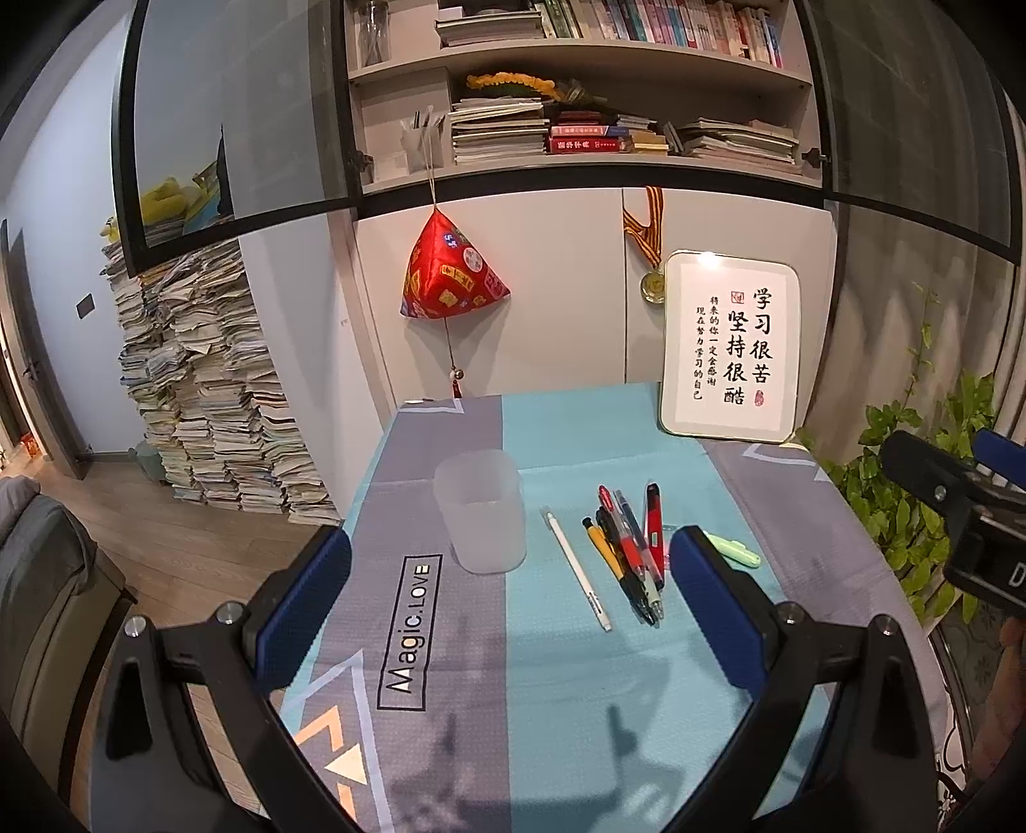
**Question:** Would the frosted plastic cup at (482, 504) need a longer hook than the red ornament at (450, 279) to pull it in to the camera?
**Answer:** no

**Question:** If the frosted plastic cup at (482, 504) and the red ornament at (450, 279) were towed in a line straight toward the camera, would the frosted plastic cup at (482, 504) be in front?
**Answer:** yes

